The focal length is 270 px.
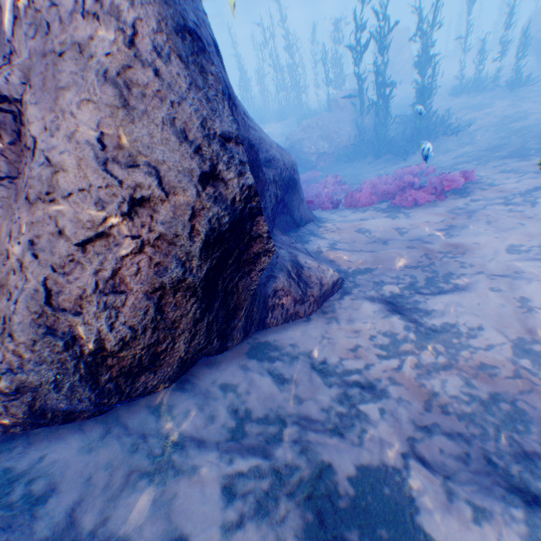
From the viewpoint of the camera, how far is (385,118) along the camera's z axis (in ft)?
44.0

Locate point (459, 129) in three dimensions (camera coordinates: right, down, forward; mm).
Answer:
(8883, -6618, 12719)

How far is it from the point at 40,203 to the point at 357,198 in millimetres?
8442

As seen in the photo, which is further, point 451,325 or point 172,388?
point 451,325

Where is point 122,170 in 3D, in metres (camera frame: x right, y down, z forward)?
(-1.18, -0.79, 2.14)

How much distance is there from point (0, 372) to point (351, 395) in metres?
3.53

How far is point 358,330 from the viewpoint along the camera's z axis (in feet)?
14.5

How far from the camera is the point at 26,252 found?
2174mm

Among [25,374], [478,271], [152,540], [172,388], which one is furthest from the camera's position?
[478,271]

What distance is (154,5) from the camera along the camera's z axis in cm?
215

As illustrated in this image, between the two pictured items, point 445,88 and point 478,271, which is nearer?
point 478,271

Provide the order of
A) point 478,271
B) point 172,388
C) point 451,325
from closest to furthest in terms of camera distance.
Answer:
point 172,388, point 451,325, point 478,271

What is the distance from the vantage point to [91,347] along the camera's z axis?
2252mm

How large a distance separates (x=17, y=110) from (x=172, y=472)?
3.43m

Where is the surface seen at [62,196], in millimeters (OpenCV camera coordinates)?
(-1619, -575, 2102)

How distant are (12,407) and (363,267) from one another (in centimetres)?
556

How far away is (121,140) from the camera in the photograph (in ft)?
7.00

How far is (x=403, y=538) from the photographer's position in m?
2.31

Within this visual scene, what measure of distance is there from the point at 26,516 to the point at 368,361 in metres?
3.82

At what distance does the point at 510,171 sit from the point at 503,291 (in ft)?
19.3

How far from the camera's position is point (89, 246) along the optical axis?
2.17m

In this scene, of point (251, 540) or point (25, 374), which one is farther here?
point (25, 374)

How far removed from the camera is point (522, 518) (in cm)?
247
